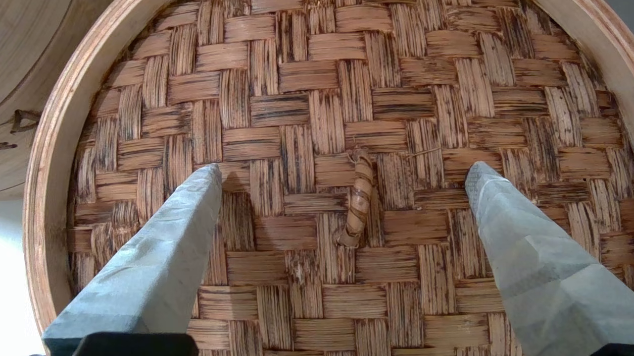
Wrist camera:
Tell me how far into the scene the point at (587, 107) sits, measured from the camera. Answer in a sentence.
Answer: Along the camera's viewing axis, the point at (587, 107) is 5.3 inches out.
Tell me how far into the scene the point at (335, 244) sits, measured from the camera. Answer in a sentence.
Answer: Along the camera's viewing axis, the point at (335, 244) is 5.0 inches out.
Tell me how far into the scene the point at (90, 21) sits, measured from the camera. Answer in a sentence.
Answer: Along the camera's viewing axis, the point at (90, 21) is 6.2 inches out.
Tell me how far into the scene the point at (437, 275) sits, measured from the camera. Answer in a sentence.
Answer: Along the camera's viewing axis, the point at (437, 275) is 4.8 inches out.
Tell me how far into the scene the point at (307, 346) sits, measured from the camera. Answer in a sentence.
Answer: Along the camera's viewing axis, the point at (307, 346) is 4.9 inches out.
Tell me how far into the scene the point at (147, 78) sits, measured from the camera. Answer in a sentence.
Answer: Along the camera's viewing axis, the point at (147, 78) is 5.7 inches out.
